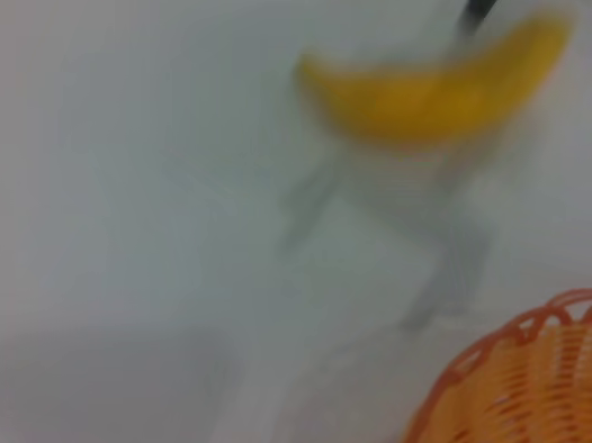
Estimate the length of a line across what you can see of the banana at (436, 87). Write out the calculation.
Actual span ≈ 16.2 cm
Endpoints: (323, 109), (554, 65)
Span in pixels = √((554 − 323)² + (109 − 65)²) = 235 px
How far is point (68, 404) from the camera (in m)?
0.312
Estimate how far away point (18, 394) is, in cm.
31.4
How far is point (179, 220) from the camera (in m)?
0.380
